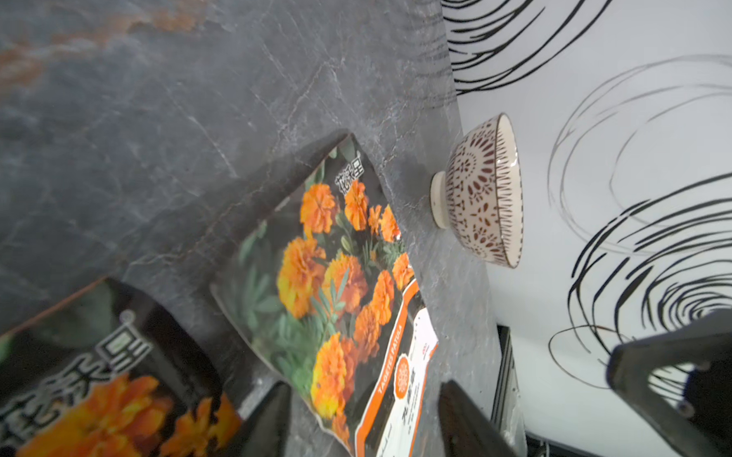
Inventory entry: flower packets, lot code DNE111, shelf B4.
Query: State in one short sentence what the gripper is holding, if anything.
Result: The gripper is not holding anything.
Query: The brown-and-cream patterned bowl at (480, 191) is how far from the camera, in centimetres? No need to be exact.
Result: 19 centimeters.
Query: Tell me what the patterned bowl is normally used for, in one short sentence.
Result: It is normally used for holding or serving food.
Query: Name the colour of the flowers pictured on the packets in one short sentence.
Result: The flowers are orange.
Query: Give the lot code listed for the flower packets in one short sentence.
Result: The lot code is DNE111.
